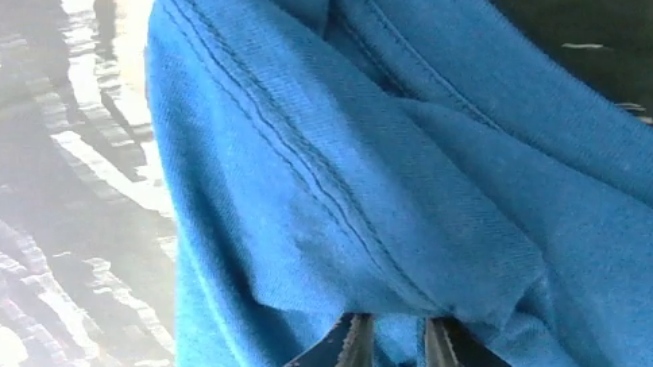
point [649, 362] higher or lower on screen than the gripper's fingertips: Lower.
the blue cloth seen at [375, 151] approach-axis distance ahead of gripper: 10 millimetres.
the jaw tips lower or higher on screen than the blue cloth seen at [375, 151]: Lower.
